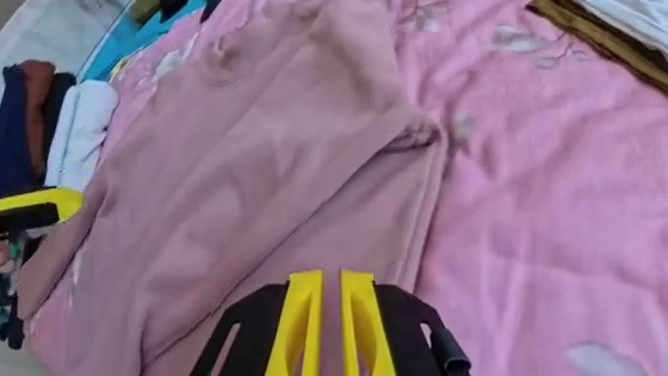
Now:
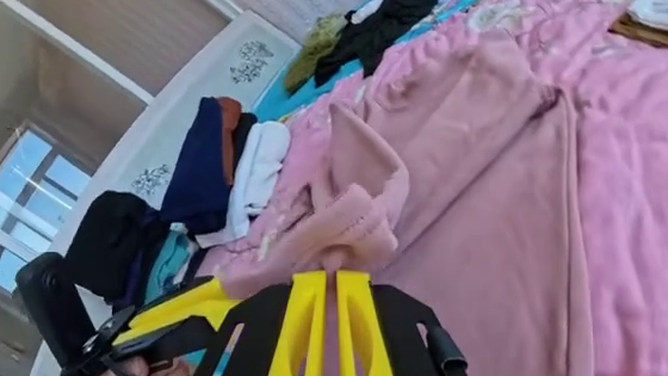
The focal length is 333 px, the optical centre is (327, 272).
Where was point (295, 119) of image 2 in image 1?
[128, 68]
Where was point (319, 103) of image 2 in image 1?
[152, 49]
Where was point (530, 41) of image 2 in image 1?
[403, 1]
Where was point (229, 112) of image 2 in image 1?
[37, 81]
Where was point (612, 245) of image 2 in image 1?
out of view
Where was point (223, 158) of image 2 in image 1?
[30, 139]
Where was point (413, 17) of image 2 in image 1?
out of view
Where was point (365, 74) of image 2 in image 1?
[203, 16]
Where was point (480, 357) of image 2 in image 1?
out of view
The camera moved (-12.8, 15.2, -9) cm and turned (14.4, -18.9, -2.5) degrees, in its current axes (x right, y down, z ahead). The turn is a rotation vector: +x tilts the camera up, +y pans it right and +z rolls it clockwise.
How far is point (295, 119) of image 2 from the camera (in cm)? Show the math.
In image 1: (128, 68)
Lens distortion: too large to triangulate
Depth by eye ≈ 101.6 cm
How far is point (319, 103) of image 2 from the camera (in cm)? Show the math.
In image 1: (152, 49)
Lens distortion: too large to triangulate
Depth by eye ≈ 93.4 cm
